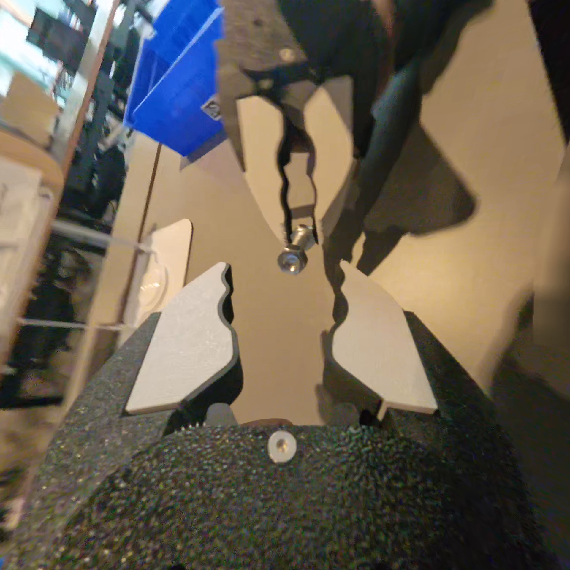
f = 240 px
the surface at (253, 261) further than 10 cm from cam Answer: yes
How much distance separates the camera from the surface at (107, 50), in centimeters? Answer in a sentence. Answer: The surface at (107, 50) sits 175.2 cm from the camera.
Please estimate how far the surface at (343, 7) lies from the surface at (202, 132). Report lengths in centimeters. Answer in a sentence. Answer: The surface at (202, 132) lies at a distance from the surface at (343, 7) of about 35.6 cm.
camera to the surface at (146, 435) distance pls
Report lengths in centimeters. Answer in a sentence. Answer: From the viewpoint of this photo, the surface at (146, 435) is 5.4 cm away.
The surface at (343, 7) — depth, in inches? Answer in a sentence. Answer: The camera sees the surface at (343, 7) at a depth of 4.7 in.
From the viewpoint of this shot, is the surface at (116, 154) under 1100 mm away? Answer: no
